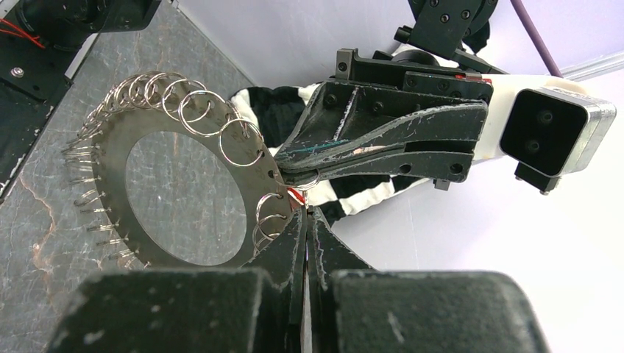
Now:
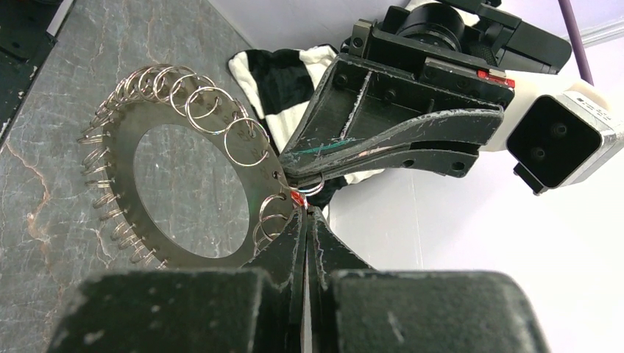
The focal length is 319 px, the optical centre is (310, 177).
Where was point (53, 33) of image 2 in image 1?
[70, 76]
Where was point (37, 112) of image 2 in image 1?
[50, 147]
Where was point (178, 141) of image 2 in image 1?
[180, 174]
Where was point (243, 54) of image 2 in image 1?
[244, 91]
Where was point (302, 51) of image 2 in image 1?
[301, 88]
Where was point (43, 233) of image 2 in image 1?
[46, 263]
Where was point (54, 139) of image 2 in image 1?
[63, 173]
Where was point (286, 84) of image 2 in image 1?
[285, 119]
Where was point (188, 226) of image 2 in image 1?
[187, 256]
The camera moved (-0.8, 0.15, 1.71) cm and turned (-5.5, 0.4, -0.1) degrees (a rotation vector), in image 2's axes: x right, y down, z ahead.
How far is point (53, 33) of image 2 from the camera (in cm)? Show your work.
In image 1: (70, 76)
Lens distortion: small
Without the rotation = (70, 76) rotated by (5.5, -0.4, 0.1) degrees = (58, 40)
Disparity in y = 40 - 33 = 7 px, too small to triangulate
Estimated depth ≈ 37.2 cm
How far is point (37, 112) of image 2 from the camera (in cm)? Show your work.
In image 1: (50, 147)
Lens distortion: small
Without the rotation = (50, 147) rotated by (5.5, -0.4, 0.1) degrees = (43, 115)
Disparity in x = 43 - 37 = 6 px, too small to triangulate
Estimated depth ≈ 34.4 cm
